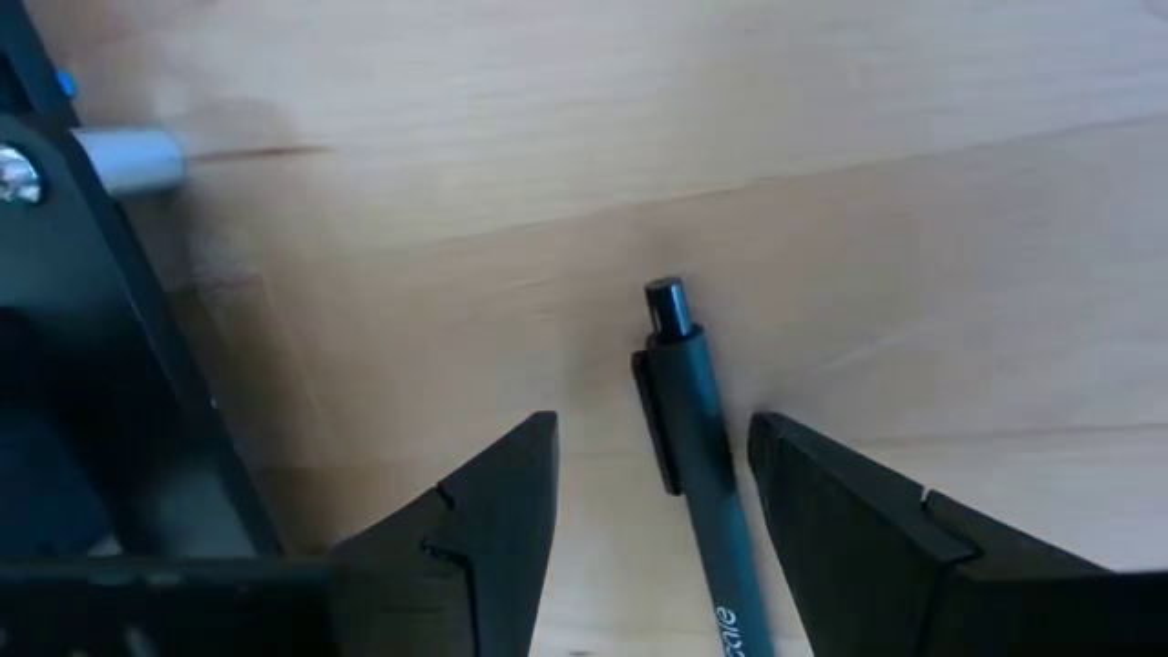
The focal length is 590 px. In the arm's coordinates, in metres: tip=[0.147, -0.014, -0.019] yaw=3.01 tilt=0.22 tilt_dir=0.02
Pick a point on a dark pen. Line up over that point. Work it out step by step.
Dark pen: pixel (696, 455)
Going straight down, the gripper lands at: (643, 436)
Error right in the picture ≈ 0.010 m
Error up in the picture ≈ 0.003 m
Picture right, in the arm's axes = (cos(yaw), sin(yaw)) = (cos(3.01), sin(3.01)) = (-0.991, 0.131)
Picture up, in the arm's axes = (-sin(yaw), cos(yaw)) = (-0.131, -0.991)
Move = error right × picture right + error up × picture up = 0.010 × (-0.991, 0.131) + 0.003 × (-0.131, -0.991) = (-0.010, -0.002) m
Target = tip + move = (0.147, -0.014) + (-0.010, -0.002) = (0.137, -0.016) m
Distance to move = √((-0.010)² + (-0.002)²) = 0.010 m
Lined up already (within 0.02 m)? 0.010 < 0.02, so yes
